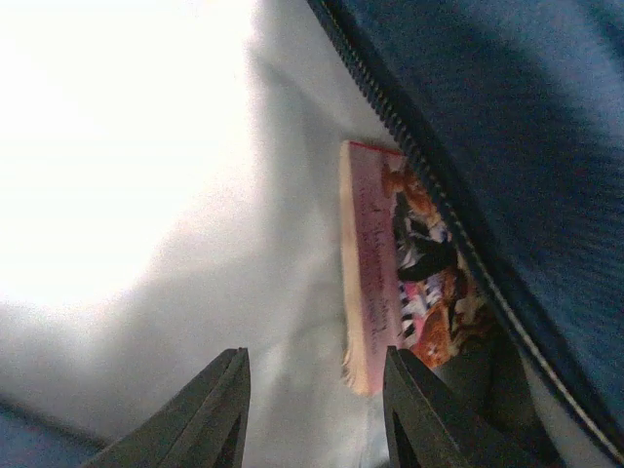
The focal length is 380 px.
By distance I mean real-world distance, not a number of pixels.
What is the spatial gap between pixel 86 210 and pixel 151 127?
0.131ft

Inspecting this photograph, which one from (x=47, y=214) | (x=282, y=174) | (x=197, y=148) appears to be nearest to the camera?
(x=47, y=214)

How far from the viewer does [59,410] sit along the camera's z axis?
0.477ft

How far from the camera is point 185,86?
0.16 metres

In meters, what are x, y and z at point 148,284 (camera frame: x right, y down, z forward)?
(-0.069, 0.022, 0.161)

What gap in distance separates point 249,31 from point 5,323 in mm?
154

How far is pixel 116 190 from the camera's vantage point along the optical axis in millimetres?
143

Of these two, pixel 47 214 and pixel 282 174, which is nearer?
pixel 47 214

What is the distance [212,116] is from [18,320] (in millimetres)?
107

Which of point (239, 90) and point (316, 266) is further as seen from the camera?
point (316, 266)

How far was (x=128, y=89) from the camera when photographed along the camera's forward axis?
0.14m

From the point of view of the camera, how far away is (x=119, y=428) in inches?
6.36

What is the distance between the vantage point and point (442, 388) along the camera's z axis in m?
0.07

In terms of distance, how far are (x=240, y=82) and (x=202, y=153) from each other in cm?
4.0

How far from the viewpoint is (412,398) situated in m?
0.07

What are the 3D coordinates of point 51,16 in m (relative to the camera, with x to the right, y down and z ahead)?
(-0.085, -0.071, 0.124)

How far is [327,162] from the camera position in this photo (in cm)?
21.7
